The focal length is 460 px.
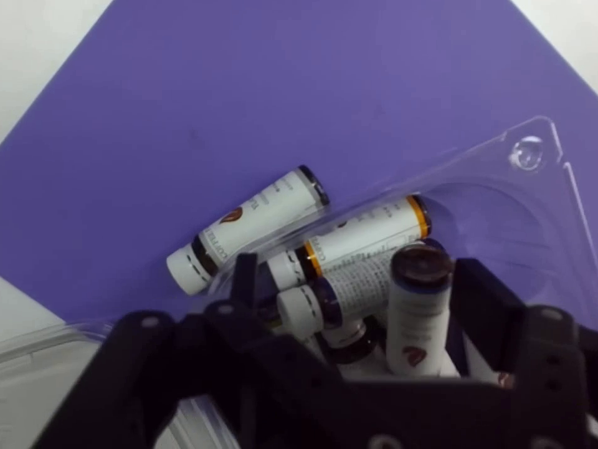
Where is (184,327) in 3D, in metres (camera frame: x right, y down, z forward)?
(-0.030, 0.027, 0.119)

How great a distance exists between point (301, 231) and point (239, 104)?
0.067 meters

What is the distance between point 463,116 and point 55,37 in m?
0.196

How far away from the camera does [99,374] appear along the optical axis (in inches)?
3.60

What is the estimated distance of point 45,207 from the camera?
0.209 meters

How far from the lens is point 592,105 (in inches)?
9.65

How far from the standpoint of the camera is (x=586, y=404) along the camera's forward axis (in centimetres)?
8.6

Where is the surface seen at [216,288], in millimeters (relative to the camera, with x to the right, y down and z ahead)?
(-40, 31, 216)

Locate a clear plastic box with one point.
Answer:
(514,212)

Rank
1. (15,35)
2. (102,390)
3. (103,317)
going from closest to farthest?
(102,390), (15,35), (103,317)

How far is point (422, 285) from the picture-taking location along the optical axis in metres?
0.168

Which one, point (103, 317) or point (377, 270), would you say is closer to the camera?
point (377, 270)

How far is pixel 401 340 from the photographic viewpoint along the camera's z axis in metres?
0.186

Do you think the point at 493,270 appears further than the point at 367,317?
Yes

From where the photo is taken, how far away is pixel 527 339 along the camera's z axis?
106 millimetres

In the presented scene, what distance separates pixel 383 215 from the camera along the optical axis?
217 millimetres

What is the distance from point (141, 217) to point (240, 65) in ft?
0.283

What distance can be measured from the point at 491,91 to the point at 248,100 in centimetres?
12.1
